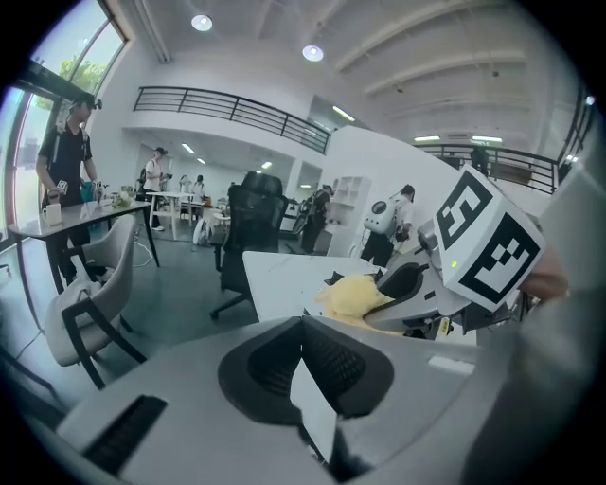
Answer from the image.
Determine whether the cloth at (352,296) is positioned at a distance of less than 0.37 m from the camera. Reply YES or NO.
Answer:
YES
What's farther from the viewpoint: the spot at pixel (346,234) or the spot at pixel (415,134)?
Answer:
the spot at pixel (415,134)
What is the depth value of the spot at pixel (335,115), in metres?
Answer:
approx. 4.21 m
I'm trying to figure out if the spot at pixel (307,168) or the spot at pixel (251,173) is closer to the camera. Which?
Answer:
the spot at pixel (251,173)
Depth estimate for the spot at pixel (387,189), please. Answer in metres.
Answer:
approx. 2.36 m
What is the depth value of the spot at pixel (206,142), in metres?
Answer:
approx. 3.35 m
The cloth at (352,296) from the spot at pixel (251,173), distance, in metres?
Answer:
approx. 1.23 m
